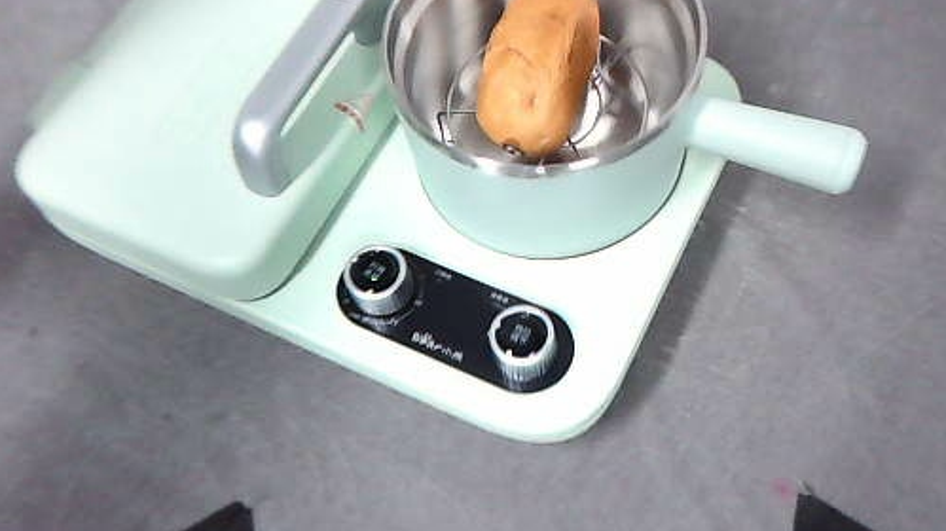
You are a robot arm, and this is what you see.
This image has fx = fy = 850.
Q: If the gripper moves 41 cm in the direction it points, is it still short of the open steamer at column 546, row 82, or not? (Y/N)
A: N
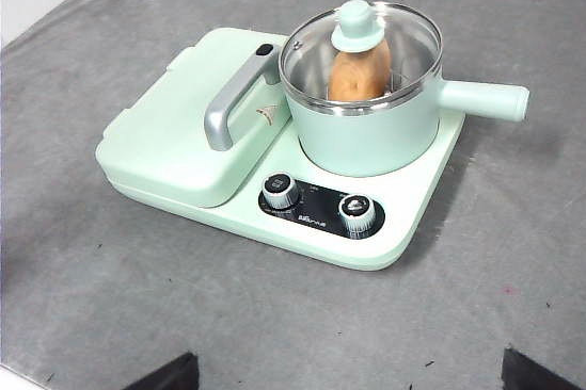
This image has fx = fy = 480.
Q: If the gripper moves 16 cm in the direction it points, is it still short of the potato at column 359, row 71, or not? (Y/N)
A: Y
